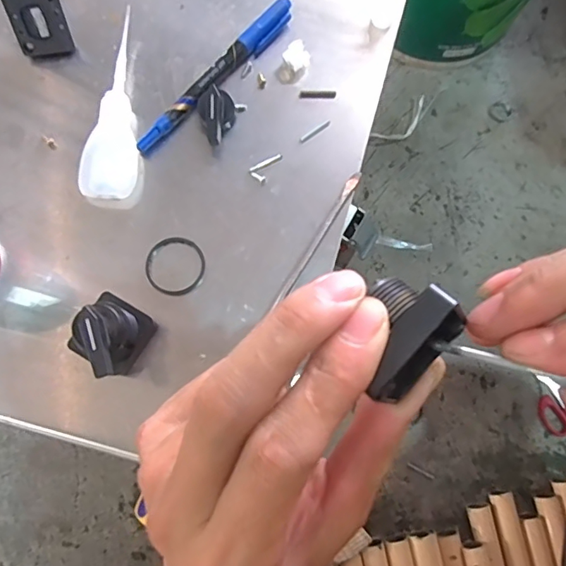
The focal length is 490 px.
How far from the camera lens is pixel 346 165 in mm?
305

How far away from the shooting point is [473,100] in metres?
0.751

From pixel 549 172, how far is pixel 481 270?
0.198m

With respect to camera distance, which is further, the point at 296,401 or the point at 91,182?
the point at 91,182

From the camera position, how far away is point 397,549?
1.792 ft

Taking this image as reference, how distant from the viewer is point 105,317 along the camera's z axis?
0.239 m

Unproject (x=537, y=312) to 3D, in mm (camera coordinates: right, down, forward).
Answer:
(72, 8, 135)

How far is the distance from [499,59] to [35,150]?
738 millimetres

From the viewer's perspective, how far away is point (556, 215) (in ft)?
2.318

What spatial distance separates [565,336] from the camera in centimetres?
12.6

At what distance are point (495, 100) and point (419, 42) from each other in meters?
0.153

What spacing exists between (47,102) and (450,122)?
602 mm

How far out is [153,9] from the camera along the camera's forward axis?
0.327m

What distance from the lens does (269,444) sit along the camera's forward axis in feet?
0.398

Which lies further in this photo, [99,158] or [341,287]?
[99,158]

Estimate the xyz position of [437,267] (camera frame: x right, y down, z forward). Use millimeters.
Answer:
(216, -22, 677)

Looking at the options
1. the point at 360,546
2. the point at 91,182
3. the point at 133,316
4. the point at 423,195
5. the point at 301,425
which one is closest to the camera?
the point at 301,425

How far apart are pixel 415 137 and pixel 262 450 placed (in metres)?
0.687

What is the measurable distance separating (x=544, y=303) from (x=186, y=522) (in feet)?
0.384

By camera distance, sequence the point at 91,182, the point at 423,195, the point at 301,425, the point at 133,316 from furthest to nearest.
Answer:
the point at 423,195
the point at 91,182
the point at 133,316
the point at 301,425

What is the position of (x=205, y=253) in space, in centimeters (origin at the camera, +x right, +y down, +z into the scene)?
(-4.6, -1.7, 28.9)

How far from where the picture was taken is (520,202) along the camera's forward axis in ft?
2.324

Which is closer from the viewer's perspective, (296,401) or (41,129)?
(296,401)
